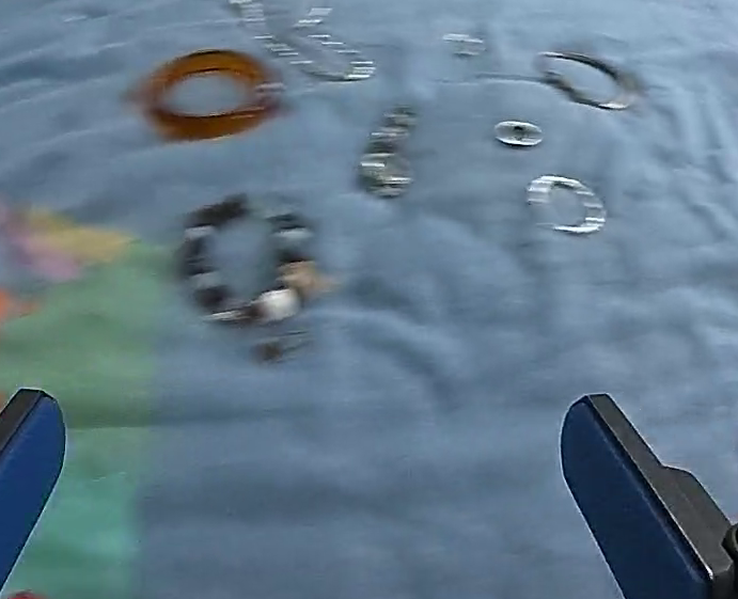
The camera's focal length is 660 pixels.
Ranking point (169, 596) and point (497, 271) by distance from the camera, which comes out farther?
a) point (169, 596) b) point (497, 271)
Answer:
b
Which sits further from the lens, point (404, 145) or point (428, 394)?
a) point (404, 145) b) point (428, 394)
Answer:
a
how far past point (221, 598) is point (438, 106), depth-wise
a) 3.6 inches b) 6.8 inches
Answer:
b
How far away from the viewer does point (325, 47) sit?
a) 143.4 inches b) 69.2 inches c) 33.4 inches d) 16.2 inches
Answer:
d
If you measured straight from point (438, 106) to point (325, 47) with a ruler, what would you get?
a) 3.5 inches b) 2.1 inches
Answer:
a
